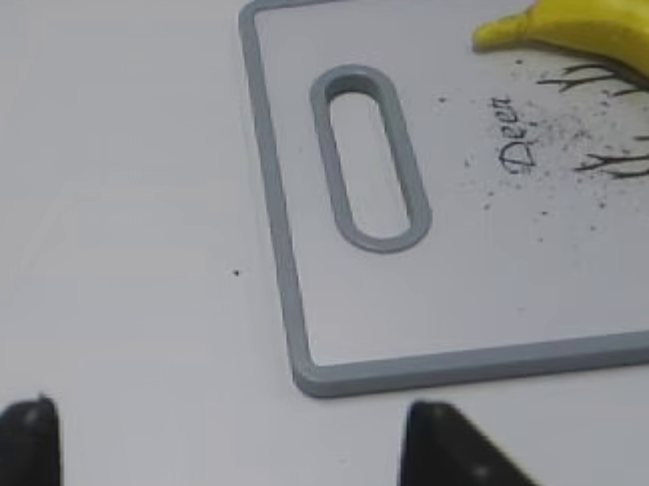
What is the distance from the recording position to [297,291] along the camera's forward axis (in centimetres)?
40.0

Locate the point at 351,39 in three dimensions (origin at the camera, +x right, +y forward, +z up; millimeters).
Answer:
(13, 487, 101)

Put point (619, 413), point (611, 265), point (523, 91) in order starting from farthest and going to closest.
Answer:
point (523, 91) → point (611, 265) → point (619, 413)

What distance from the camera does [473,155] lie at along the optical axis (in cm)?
44.1

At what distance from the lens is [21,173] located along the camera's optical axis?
442 millimetres

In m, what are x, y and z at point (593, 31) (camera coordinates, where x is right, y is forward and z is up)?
(0.121, 0.461, 0.096)

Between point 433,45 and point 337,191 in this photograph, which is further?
point 433,45

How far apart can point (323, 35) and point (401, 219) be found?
11.9 centimetres

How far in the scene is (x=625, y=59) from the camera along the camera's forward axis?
46.3 centimetres

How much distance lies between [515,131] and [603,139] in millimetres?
37

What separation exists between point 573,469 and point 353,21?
0.244 m

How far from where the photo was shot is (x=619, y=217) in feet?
1.378

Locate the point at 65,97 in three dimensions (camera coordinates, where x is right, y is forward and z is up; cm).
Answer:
(-12.7, 47.1, 7.2)

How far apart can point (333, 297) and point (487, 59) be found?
15.3 cm

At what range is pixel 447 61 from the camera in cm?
47.7

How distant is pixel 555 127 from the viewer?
450mm

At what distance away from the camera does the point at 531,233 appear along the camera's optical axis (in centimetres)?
41.5

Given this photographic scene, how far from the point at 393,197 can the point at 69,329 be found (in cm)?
14.9

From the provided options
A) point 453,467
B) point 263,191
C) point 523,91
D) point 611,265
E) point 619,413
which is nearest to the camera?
point 453,467

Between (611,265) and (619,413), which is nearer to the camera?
(619,413)

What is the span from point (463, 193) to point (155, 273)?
136 mm

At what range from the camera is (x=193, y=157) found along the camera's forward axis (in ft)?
1.469

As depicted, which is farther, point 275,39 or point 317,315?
point 275,39
